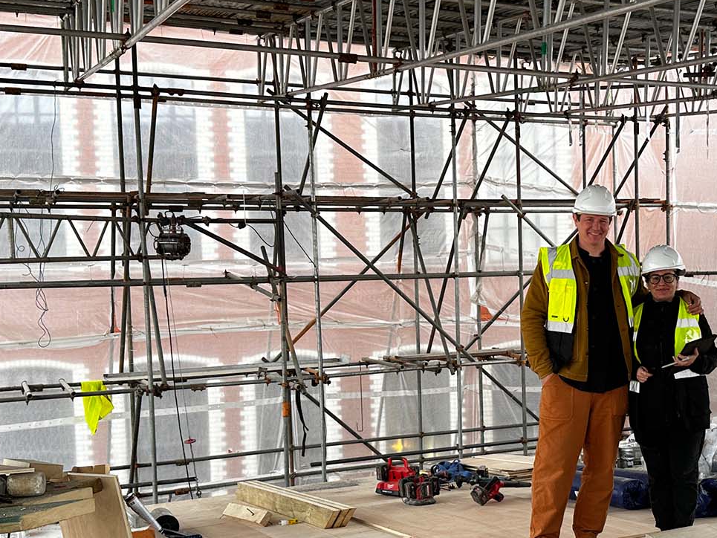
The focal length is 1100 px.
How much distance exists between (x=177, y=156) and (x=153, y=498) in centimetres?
577

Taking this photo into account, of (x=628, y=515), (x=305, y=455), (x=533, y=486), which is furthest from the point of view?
(x=305, y=455)

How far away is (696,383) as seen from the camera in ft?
21.2

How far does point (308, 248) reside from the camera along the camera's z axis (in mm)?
16363

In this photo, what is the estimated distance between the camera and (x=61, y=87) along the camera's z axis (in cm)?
1225

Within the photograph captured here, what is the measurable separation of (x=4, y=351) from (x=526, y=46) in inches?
310

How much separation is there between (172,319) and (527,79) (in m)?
5.74

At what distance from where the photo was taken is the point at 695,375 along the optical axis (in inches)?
255

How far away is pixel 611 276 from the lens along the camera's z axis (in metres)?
6.48

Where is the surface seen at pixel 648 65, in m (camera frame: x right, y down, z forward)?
(3.08, -2.17, 11.57)

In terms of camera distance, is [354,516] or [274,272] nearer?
[354,516]

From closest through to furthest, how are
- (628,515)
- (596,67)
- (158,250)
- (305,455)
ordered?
(628,515) < (158,250) < (596,67) < (305,455)

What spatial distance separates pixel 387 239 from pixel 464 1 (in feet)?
26.7

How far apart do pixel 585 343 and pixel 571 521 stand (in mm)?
2172

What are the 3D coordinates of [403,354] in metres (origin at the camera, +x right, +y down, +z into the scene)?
(0.54, 1.02, 13.14)

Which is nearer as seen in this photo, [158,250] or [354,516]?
[354,516]

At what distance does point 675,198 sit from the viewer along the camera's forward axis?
722 inches

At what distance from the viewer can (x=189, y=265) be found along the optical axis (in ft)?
50.0

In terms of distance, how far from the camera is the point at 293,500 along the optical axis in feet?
28.7

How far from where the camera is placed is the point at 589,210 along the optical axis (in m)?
6.39

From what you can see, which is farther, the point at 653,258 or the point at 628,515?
the point at 628,515

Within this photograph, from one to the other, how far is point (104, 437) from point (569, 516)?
972 centimetres

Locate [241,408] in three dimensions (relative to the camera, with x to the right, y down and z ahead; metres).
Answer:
(-1.69, 2.06, 16.48)
